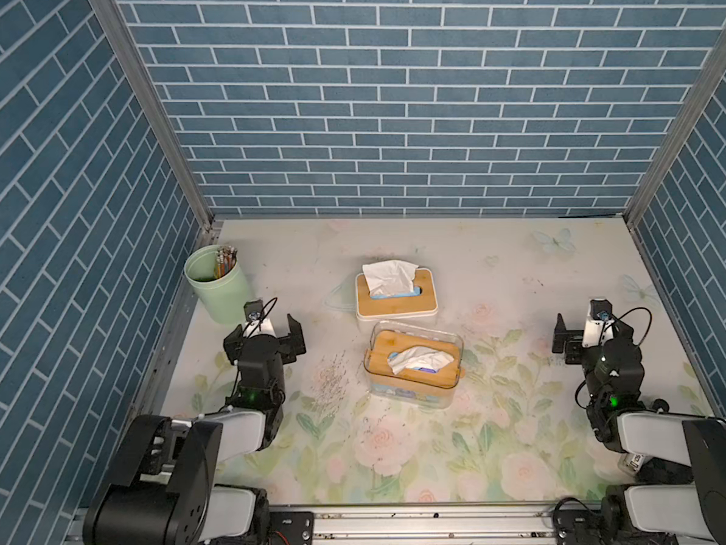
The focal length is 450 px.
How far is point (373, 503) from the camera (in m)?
0.79
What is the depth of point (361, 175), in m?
1.16
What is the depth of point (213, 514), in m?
0.54
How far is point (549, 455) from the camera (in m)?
0.84
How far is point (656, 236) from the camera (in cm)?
117.4
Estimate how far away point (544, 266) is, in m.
1.14
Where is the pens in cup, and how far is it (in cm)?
(224, 259), 90.6 cm
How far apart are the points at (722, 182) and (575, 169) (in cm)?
32.0
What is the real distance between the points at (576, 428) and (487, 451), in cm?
18.4
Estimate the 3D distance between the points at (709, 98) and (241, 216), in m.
1.18
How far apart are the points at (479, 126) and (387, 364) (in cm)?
58.4
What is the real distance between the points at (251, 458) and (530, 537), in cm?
51.7
